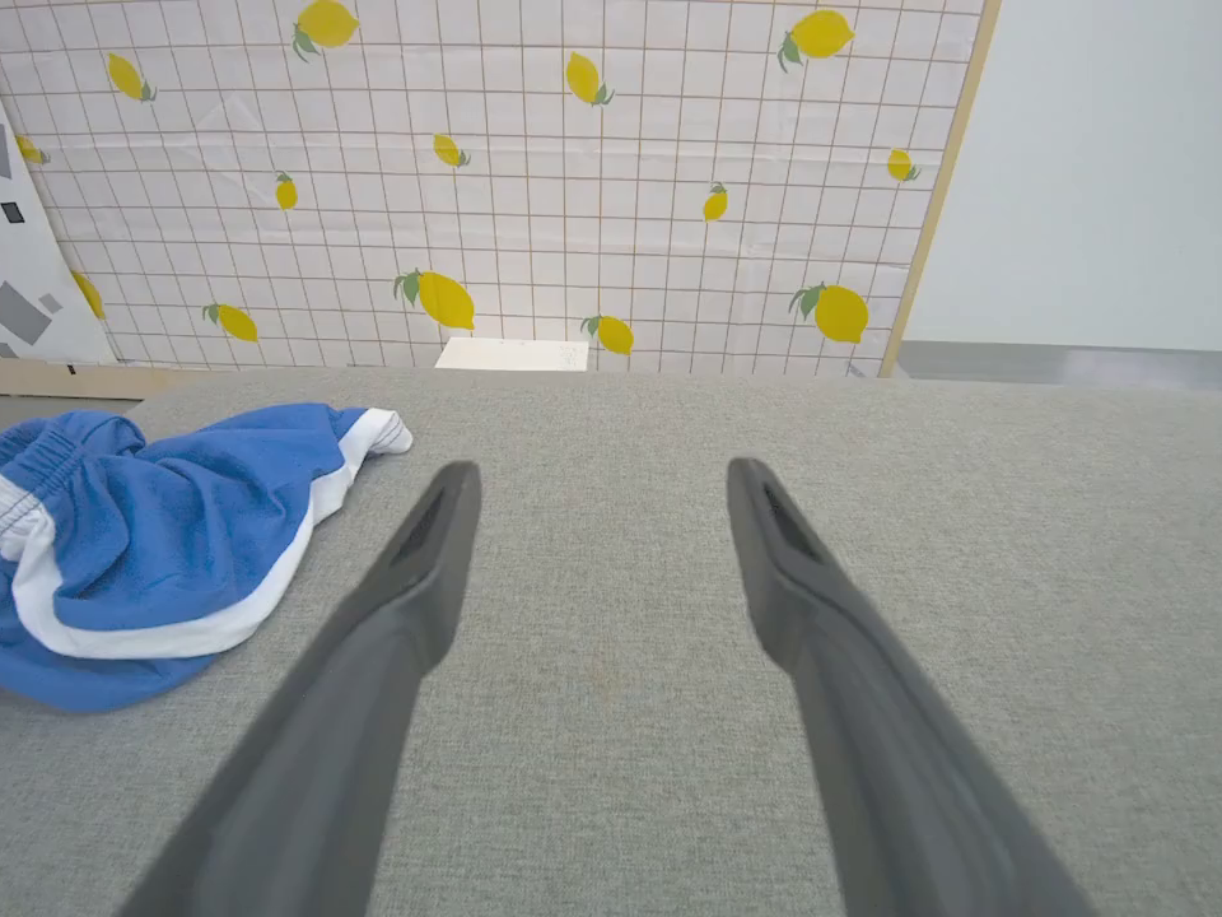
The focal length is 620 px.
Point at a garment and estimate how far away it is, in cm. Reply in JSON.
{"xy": [82, 562], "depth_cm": 22.4}
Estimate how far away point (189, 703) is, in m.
0.226
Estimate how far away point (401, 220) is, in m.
0.864
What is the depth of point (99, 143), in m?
0.817
